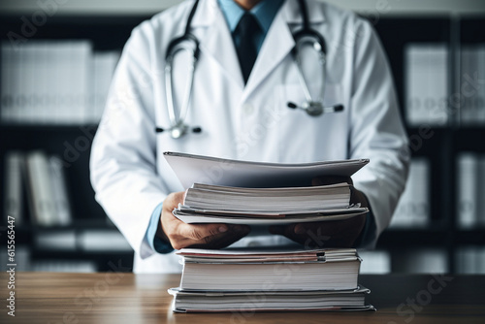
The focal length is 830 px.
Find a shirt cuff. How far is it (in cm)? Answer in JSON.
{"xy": [152, 233], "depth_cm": 166.3}
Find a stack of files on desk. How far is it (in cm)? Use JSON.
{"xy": [270, 281], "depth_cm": 135.7}
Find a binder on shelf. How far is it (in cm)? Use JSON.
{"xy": [426, 84], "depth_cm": 284.8}
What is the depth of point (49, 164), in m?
2.923
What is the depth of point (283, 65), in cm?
202.2
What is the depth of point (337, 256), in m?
1.354
